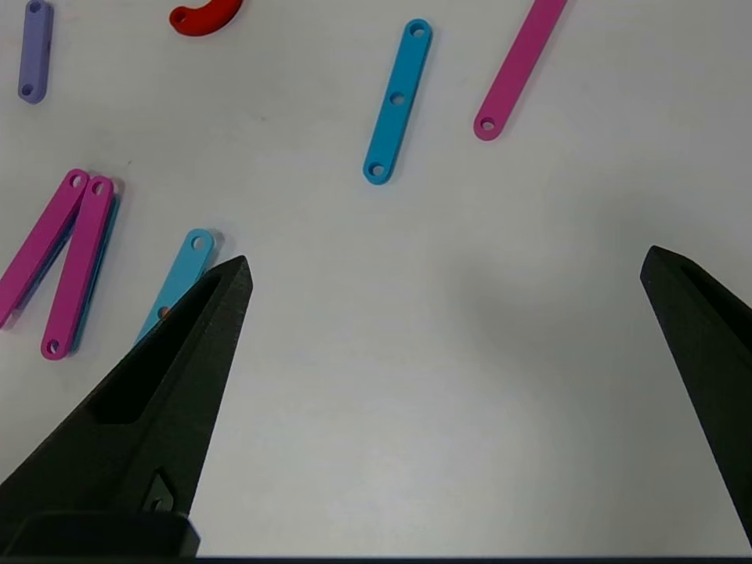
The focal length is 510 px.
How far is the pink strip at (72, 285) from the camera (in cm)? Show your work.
Physical span ≈ 12.8 cm
Endpoints: (52, 359), (104, 177)
Apparent span = √((104 − 52)² + (359 − 177)²) = 189 px
Distance from the camera = focal length × physical span / apparent span = 510 × 12.8 / 189 = 34.5 cm
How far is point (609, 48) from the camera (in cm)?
32.3
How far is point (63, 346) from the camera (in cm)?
33.4
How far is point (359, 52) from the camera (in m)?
0.352
